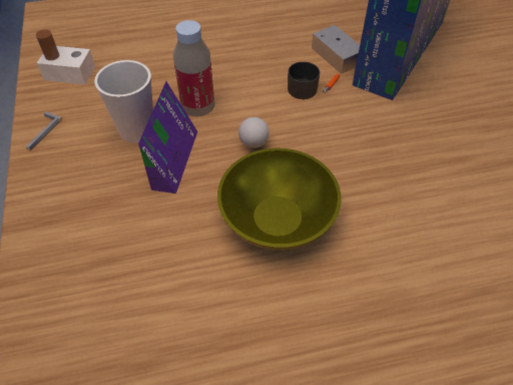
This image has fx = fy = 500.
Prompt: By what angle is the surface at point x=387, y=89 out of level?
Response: around 90 deg

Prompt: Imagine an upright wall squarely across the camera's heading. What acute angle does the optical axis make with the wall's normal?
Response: around 53 deg

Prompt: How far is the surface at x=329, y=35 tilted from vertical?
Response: around 90 deg

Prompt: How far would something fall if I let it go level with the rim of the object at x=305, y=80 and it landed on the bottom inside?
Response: around 0.029 metres

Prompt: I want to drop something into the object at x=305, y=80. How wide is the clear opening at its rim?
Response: around 0.043 metres

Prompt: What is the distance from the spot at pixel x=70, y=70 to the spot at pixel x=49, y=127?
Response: around 0.100 metres

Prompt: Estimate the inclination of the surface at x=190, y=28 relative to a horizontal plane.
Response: around 1 deg

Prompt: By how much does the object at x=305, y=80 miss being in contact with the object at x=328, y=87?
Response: around 0.008 metres

